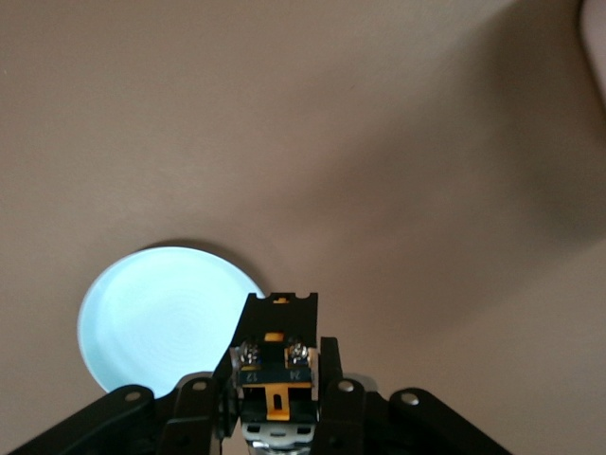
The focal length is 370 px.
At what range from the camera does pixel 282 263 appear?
0.36 meters

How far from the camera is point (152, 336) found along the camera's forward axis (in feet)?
1.18

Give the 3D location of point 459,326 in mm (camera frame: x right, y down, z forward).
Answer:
(166, 103, 396)

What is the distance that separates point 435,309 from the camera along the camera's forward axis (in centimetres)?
38.8

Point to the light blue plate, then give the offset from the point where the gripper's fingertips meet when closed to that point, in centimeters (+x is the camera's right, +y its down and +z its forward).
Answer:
(160, 312), offset (-13.1, 1.6, 19.1)

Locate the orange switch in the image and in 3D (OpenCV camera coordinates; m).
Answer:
(274, 368), at (-0.010, 0.044, 0.117)

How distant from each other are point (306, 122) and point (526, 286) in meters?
0.29

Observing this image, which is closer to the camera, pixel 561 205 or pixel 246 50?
pixel 246 50

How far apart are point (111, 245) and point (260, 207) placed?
146 millimetres

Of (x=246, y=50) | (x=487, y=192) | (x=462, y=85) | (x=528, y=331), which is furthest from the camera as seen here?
(x=528, y=331)

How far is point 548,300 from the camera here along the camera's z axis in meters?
0.40

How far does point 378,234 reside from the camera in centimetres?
36.3

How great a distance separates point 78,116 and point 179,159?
91mm

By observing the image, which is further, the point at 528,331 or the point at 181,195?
the point at 528,331

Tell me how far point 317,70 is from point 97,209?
23.6 centimetres

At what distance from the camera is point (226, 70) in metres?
0.32

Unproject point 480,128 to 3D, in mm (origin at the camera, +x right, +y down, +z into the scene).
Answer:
(166, -98, 346)

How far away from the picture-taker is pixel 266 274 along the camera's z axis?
363mm

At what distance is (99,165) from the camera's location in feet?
1.07
